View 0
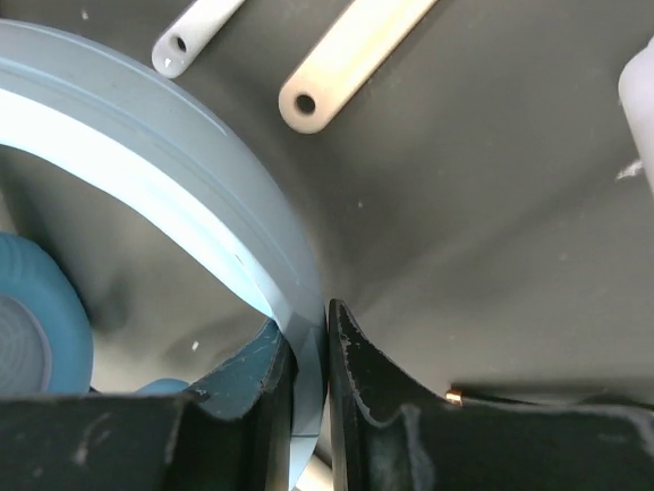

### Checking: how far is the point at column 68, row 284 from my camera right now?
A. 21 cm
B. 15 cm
A. 21 cm

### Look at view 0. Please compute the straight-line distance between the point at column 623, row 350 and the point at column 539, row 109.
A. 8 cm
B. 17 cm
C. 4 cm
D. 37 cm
A. 8 cm

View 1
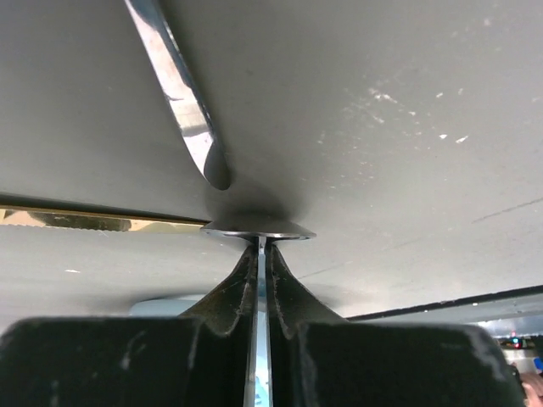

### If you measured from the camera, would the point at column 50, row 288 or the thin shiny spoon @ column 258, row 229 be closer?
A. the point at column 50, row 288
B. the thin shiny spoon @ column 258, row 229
B. the thin shiny spoon @ column 258, row 229

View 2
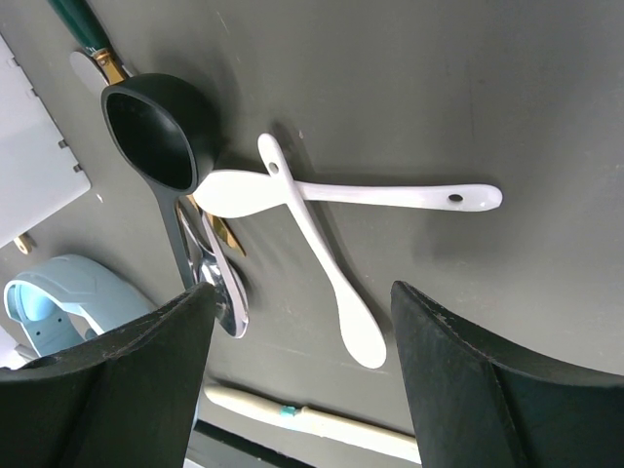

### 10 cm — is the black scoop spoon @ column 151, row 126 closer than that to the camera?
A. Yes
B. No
B. No

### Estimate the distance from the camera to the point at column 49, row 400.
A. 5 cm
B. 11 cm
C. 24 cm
A. 5 cm

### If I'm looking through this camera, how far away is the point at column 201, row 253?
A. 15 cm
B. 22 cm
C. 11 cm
B. 22 cm

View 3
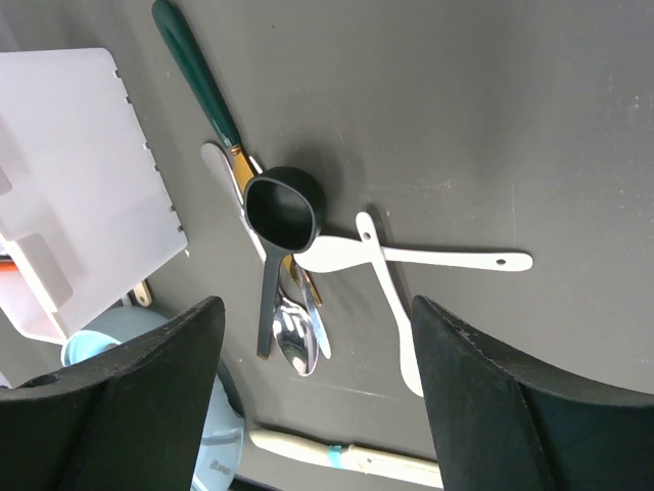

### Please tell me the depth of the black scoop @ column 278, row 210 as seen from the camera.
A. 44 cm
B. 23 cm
B. 23 cm

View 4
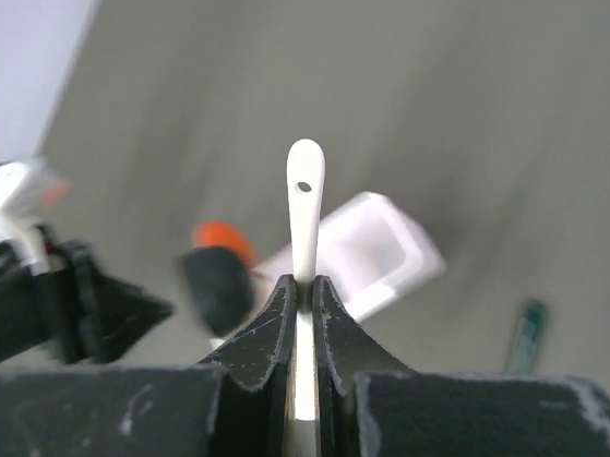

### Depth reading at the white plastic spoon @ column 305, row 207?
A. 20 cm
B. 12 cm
B. 12 cm

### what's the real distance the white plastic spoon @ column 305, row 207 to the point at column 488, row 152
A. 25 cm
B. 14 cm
A. 25 cm

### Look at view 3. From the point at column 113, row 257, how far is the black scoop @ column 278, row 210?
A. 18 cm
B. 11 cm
B. 11 cm

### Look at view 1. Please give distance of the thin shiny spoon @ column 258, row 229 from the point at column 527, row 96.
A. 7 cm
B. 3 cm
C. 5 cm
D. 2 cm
A. 7 cm

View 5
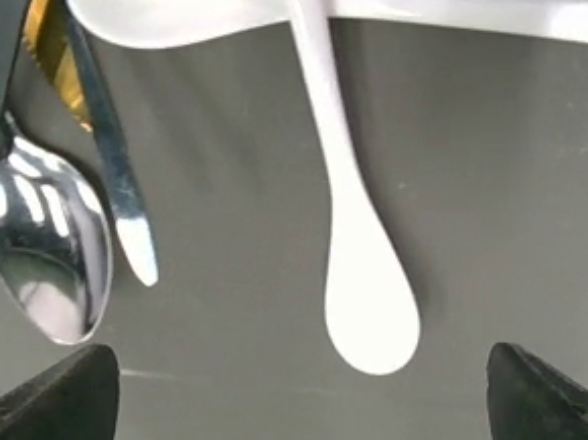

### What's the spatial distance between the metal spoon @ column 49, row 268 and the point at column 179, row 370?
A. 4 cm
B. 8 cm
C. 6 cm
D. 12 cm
C. 6 cm

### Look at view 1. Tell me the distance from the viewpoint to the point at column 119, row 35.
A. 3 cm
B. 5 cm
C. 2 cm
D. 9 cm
B. 5 cm

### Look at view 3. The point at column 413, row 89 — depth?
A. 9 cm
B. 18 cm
B. 18 cm

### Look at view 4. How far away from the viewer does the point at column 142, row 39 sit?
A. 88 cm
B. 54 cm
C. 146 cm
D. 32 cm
B. 54 cm

